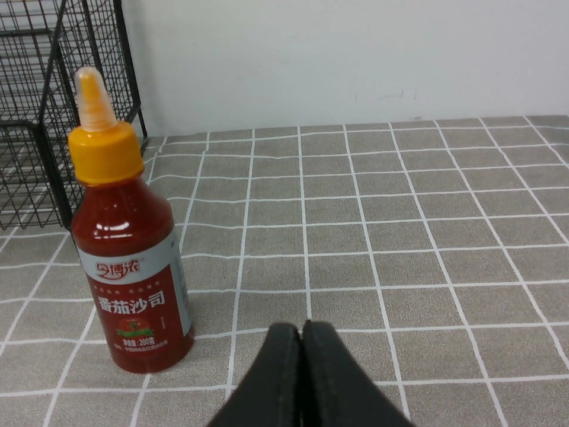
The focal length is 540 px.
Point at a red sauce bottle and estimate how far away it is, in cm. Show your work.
Pixel: (122, 223)
Edge pixels: (72, 235), (168, 204)
Span in pixels = √((168 - 72)² + (235 - 204)²) = 101 px
Physical span ≈ 5.1 cm
Distance = focal length × physical span / span in pixels = 540 × 5.1 / 101 = 27.3 cm
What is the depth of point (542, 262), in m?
0.40
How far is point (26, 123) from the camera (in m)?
0.32
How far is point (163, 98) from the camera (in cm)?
57.4
